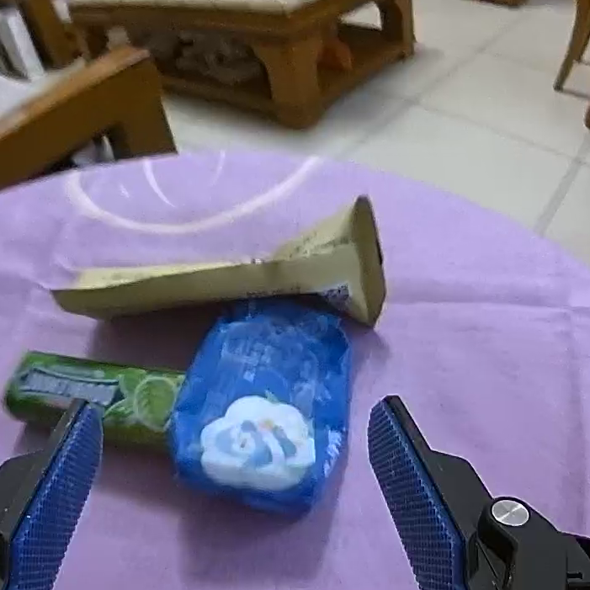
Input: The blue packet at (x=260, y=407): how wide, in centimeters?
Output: That'd be about 5.4 centimeters.
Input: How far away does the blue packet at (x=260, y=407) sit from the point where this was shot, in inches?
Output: Approximately 6.1 inches.
